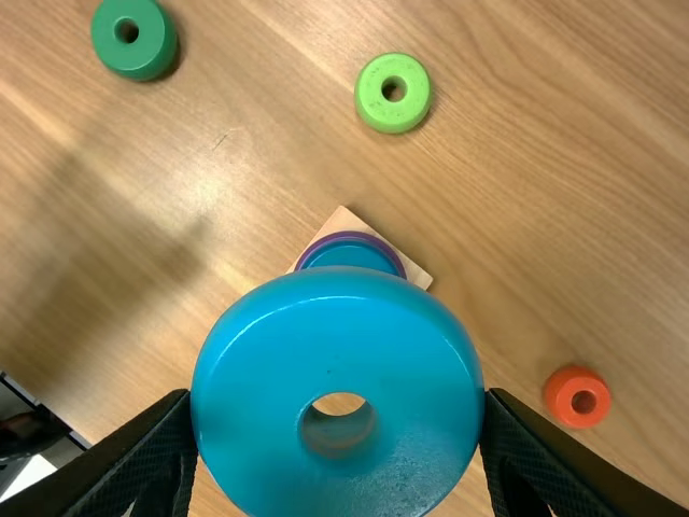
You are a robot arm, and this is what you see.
distance from camera to point 168,442? Measure in cm. Roughly is fine. Leave out the unit. Answer: 8
Depth to point 216,271, please. Measure in cm. Roughly is fine. Leave out the unit. Answer: 32
Next: point 140,148 or point 404,451, which is closer to the camera? Answer: point 404,451
the depth at point 595,81? Measure in cm. Roughly is fine. Leave out the unit. Answer: 29
Point 595,81 and point 216,271: distance? Measure in cm. Roughly is fine. Leave out the unit. Answer: 31
i need the depth for point 538,138
Measure in cm. Roughly is fine. Leave out the unit. Answer: 30
